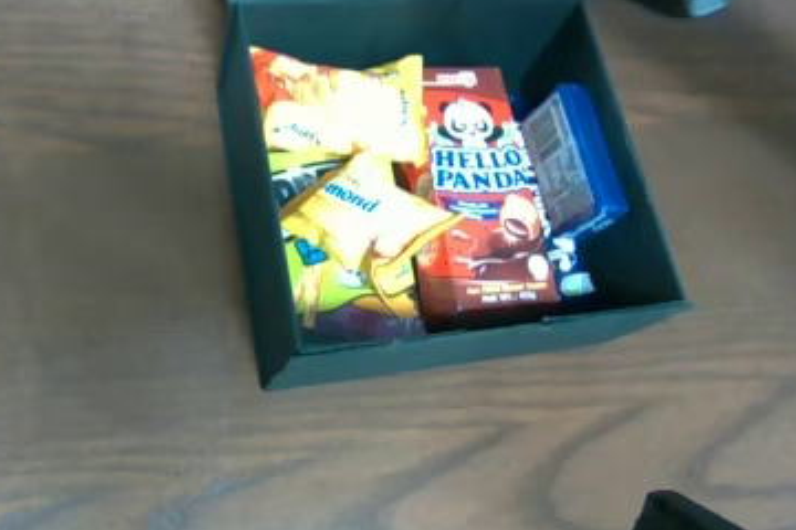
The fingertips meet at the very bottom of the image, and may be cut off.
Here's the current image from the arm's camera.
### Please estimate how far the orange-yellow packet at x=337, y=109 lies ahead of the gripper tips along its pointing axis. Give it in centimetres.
29 centimetres more.

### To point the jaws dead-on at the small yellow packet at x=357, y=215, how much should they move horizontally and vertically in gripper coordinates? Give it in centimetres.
Go 3 centimetres to the right and 5 centimetres down.

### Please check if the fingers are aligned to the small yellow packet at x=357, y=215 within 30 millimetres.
No

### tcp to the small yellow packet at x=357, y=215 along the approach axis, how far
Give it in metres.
Close to 0.25 metres.

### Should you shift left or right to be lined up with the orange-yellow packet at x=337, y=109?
Easy: right.

